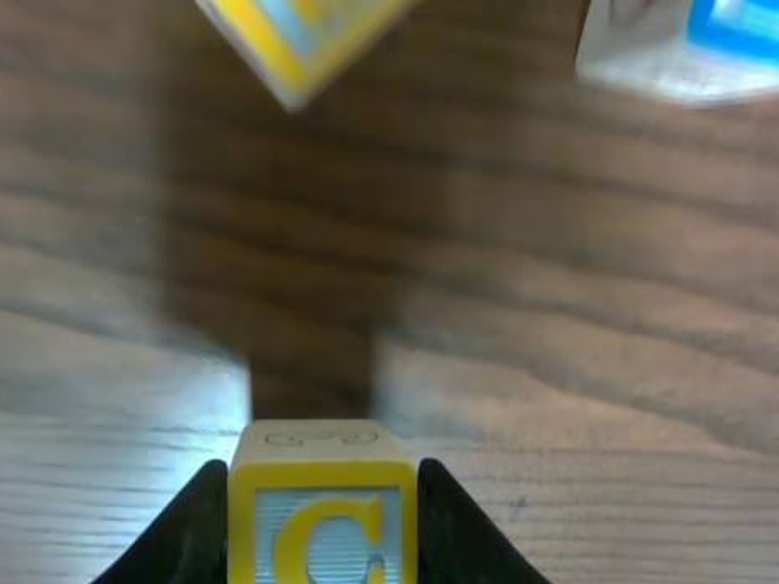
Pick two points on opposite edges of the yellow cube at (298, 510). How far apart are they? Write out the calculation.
Physical span ≈ 2.7 cm
Edge pixels: (229, 510), (416, 510)
Span in the image = 416 − 229 = 187 px
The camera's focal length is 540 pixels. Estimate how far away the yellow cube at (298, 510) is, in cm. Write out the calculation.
Distance = focal length × physical span ÷ span in the image = 540 × 2.7 ÷ 187 = 7.8 cm
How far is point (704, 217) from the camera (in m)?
0.12
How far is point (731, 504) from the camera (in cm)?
14.1
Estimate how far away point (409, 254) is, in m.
0.12
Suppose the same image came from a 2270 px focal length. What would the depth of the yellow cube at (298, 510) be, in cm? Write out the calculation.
Distance = focal length × physical span ÷ span in the image = 2270 × 2.7 ÷ 187 = 32.8 cm
